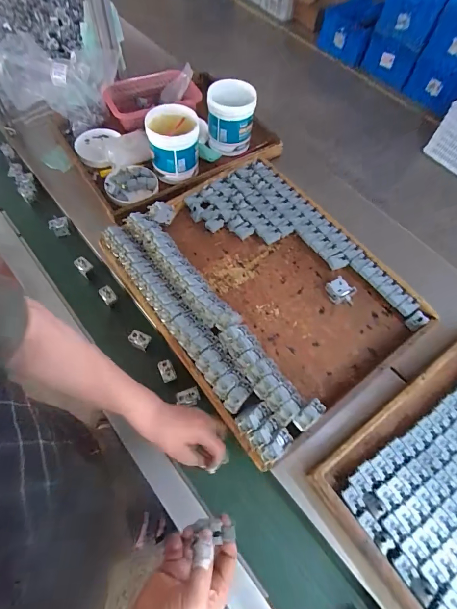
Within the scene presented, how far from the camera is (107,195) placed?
0.837 metres

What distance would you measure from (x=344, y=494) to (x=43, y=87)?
4.363ft

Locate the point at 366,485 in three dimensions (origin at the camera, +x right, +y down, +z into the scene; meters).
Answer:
(0.214, 0.280, 0.522)

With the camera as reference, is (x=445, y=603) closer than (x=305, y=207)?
Yes

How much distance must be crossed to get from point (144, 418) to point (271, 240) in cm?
39.5

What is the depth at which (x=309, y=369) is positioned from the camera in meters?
0.562

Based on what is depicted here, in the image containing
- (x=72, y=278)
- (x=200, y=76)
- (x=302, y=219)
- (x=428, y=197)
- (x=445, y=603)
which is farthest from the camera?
(x=428, y=197)

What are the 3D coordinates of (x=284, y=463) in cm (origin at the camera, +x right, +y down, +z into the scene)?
(9.1, 26.0, 55.1)

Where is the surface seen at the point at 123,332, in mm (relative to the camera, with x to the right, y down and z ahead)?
(-240, 63, 771)

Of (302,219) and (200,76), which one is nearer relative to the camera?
(302,219)

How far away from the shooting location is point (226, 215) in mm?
682

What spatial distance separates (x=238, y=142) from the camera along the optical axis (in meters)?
0.888

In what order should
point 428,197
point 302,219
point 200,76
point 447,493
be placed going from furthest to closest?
point 428,197, point 200,76, point 302,219, point 447,493

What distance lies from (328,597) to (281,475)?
0.179 meters

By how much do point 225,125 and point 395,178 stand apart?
1.516 metres

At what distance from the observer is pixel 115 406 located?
0.461 meters

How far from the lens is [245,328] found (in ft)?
1.867

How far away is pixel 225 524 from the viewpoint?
1.276 feet

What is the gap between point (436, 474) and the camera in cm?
53.9

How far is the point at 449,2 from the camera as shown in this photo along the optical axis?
1791mm

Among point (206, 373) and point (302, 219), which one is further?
point (302, 219)

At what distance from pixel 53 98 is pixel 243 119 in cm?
63.7

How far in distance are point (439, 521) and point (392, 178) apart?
1926 millimetres
